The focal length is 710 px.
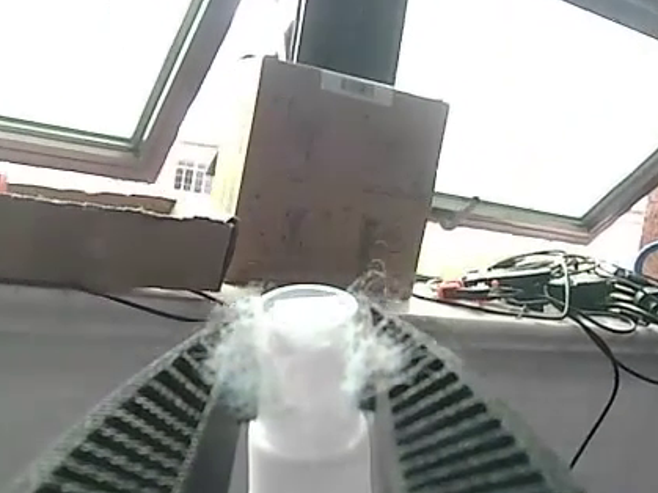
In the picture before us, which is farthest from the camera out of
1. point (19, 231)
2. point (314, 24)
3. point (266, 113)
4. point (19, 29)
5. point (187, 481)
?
point (19, 29)

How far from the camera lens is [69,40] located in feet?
2.929

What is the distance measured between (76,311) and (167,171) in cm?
63.9

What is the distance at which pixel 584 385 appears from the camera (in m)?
0.757

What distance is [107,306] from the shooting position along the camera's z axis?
0.450m

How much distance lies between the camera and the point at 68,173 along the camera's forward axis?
100.3 cm

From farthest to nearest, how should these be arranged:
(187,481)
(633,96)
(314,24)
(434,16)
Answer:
(633,96) → (434,16) → (314,24) → (187,481)

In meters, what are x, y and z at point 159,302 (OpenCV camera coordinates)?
(-0.114, 0.037, 0.470)

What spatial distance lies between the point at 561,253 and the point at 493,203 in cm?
57.6

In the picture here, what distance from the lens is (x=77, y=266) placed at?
437 mm

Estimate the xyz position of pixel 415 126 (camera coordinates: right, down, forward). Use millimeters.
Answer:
(77, -107, 632)

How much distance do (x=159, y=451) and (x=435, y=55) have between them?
105.6 cm

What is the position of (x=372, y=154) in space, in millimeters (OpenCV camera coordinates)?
(38, -80, 617)

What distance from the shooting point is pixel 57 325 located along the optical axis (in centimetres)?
44.2

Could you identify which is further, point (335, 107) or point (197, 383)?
point (335, 107)

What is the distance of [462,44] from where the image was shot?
107.9 centimetres

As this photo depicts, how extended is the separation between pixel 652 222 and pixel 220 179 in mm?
1239

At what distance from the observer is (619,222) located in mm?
1634

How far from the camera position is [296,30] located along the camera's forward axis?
753mm

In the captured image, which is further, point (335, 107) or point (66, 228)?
point (335, 107)

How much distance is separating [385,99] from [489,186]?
0.865m

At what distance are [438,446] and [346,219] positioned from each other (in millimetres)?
518

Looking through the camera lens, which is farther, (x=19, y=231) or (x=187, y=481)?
(x=19, y=231)
